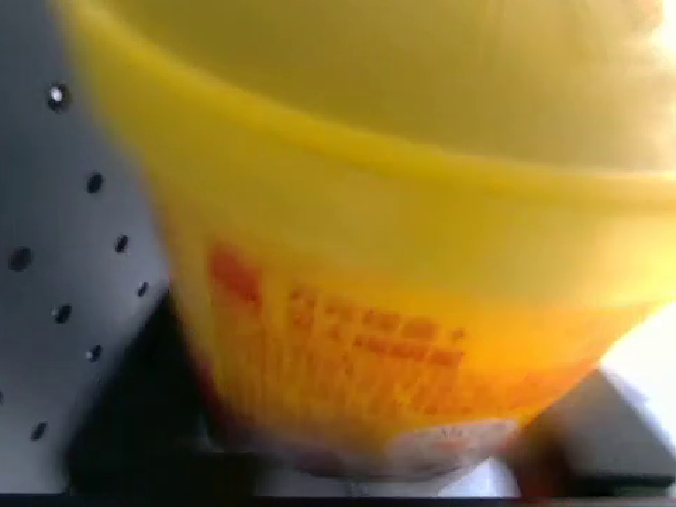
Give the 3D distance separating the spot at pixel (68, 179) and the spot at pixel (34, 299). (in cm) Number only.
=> 3.2
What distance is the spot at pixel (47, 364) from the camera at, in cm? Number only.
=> 12.2
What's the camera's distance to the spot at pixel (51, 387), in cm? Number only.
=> 12.6
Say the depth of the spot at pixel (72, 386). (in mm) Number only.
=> 135
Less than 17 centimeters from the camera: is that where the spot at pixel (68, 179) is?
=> yep
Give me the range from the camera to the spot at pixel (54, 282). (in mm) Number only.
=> 115
